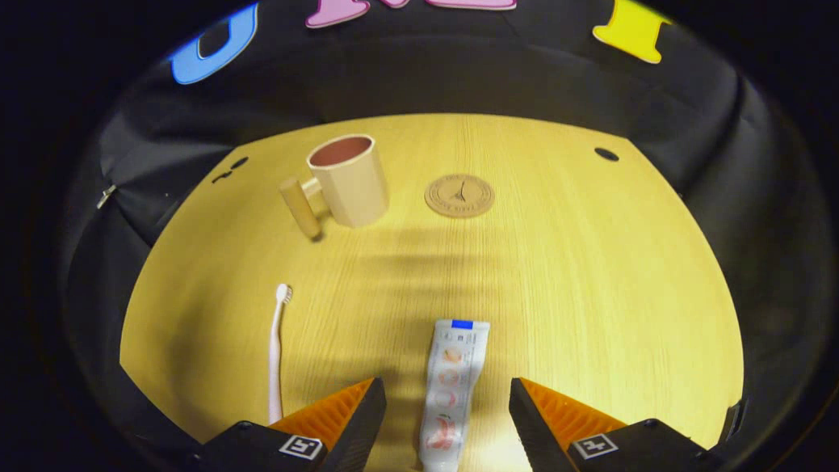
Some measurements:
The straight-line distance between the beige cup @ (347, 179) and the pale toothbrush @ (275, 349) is 22.4 cm.
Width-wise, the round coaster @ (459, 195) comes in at 9.6 cm.
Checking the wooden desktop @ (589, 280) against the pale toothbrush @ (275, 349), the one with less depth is the pale toothbrush.
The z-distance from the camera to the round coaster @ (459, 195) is 34.0 cm.
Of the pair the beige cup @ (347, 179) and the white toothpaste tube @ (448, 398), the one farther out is the beige cup.
